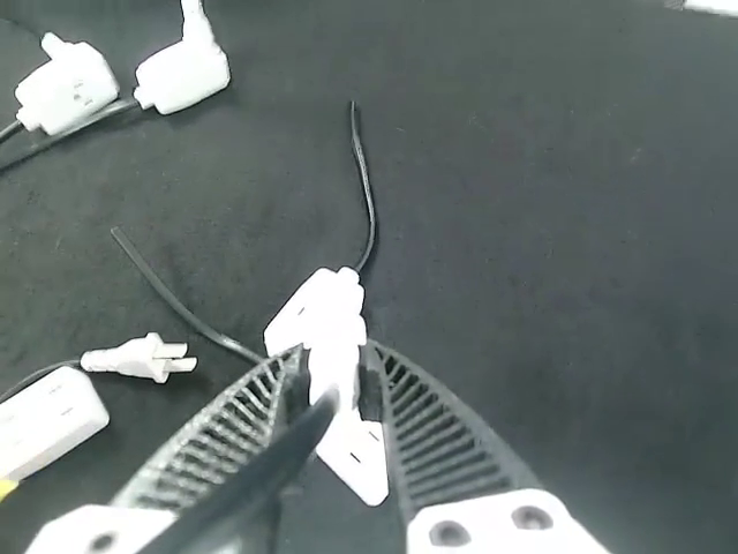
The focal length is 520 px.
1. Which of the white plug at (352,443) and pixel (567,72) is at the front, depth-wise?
the white plug at (352,443)
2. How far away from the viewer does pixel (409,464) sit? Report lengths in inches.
3.5 in
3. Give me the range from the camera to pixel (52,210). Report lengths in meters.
0.283 m
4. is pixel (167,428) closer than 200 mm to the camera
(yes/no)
no
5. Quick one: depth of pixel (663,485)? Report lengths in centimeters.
24.1 cm
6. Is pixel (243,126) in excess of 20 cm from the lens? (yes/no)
yes
